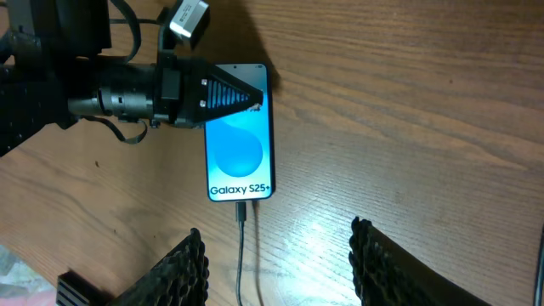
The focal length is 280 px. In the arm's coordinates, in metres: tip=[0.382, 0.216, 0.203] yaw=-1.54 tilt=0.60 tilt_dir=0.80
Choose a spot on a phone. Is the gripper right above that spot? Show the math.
Phone: at (240, 145)
Spot straight below the gripper: (358, 184)
Error right in the picture ~ -0.121 m
Error up in the picture ~ 0.040 m
Picture right, in the arm's axes = (cos(yaw), sin(yaw)) = (cos(-1.54), sin(-1.54)) = (0.031, -1.000)
Picture up, in the arm's axes = (-sin(yaw), cos(yaw)) = (1.000, 0.031)
Move = error right * picture right + error up * picture up = -0.121 * (0.031, -1.000) + 0.040 * (1.000, 0.031) = (0.036, 0.122) m
Target = tip + move = (0.382, 0.216) + (0.036, 0.122) = (0.418, 0.338) m
Distance to move = sqrt(0.036**2 + 0.122**2) = 0.127 m
Lined up (within 0.02 m)? 0.127 >= 0.02, so no
